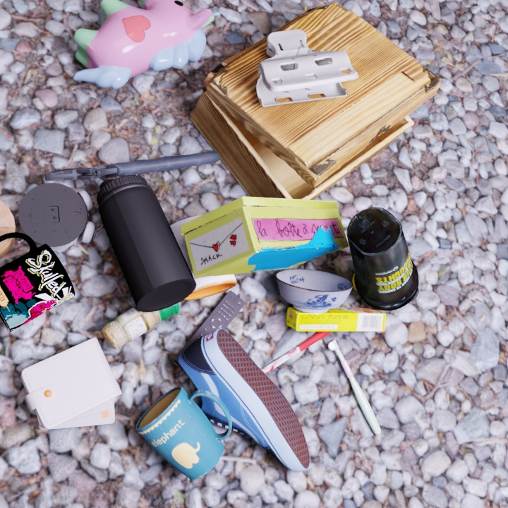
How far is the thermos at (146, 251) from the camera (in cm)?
90.3
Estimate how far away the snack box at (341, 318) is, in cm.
98.7
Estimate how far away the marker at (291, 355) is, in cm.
97.3
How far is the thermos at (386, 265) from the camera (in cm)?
94.1
